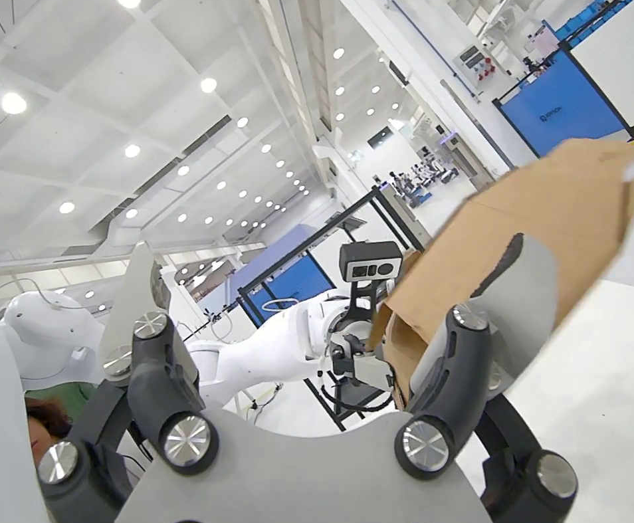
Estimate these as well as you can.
[INFO] depth of the spot at pixel [518, 484]: 7 cm
[INFO] more distant: the spot at pixel [149, 329] or the spot at pixel [266, 48]: the spot at pixel [266, 48]
[INFO] measured distance the spot at pixel [518, 484] to the spot at pixel [1, 492]: 44 cm
[INFO] far object the spot at pixel [603, 100] vs the spot at pixel [304, 145]: the spot at pixel [304, 145]
[INFO] depth at the spot at pixel [1, 492]: 29 cm
